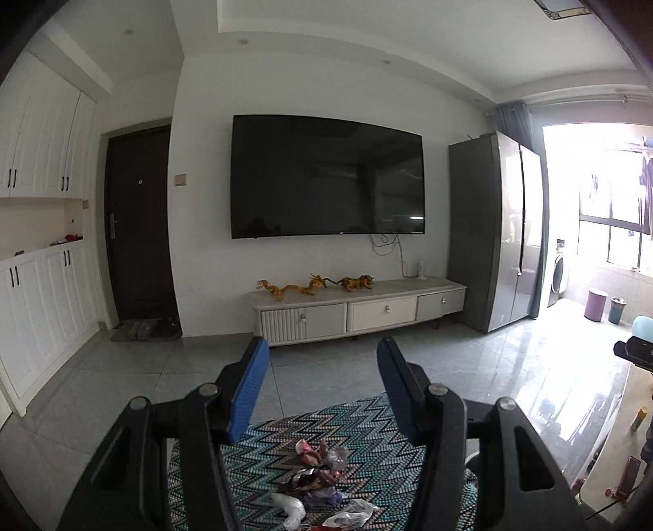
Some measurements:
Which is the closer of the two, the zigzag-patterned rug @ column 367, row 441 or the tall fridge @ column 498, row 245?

The zigzag-patterned rug.

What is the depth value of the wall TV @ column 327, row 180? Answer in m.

About 1.66 m.

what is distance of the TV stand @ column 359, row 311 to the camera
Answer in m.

About 1.71 m.

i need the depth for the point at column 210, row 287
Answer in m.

About 1.61 m.

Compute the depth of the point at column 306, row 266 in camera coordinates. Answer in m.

About 1.79 m.

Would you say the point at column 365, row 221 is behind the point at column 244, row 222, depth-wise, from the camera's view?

Yes.

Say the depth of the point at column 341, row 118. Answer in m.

About 1.63 m.

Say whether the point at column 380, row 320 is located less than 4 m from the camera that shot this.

Yes.

